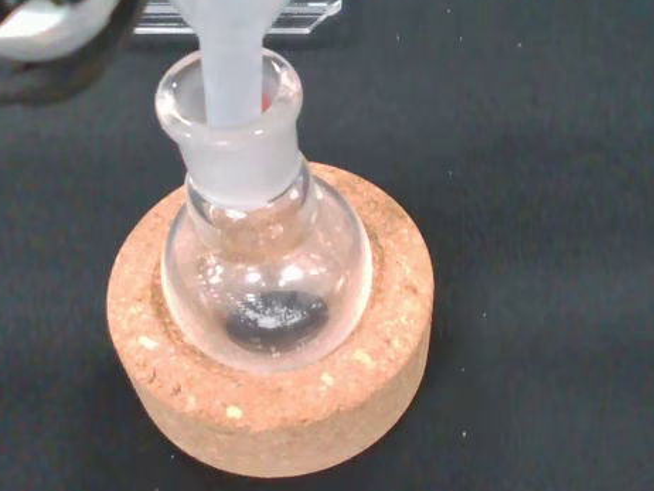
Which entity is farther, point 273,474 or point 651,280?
point 651,280

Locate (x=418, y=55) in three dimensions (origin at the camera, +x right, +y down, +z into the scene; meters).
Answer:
(0.032, -0.067, 0.306)

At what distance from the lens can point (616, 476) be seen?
0.211m

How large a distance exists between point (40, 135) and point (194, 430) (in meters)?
0.135

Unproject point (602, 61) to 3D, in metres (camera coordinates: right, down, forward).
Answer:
(0.096, -0.064, 0.300)

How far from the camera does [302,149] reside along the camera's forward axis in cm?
28.2

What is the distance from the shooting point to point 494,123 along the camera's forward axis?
0.285 metres

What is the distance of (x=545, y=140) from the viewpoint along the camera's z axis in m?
0.279

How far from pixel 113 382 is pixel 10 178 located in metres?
0.085

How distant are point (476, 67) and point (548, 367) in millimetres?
119

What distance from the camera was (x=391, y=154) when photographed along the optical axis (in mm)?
278

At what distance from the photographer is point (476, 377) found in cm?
23.0

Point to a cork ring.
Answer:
(269, 401)

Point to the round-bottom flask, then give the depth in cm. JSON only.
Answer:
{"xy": [264, 266], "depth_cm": 19.8}

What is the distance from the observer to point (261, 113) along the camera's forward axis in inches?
6.70

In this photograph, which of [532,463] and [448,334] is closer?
[532,463]

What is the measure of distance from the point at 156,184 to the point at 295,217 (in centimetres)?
9.4

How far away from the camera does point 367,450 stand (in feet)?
0.719

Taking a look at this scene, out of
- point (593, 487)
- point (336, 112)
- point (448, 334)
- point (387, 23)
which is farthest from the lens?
point (387, 23)
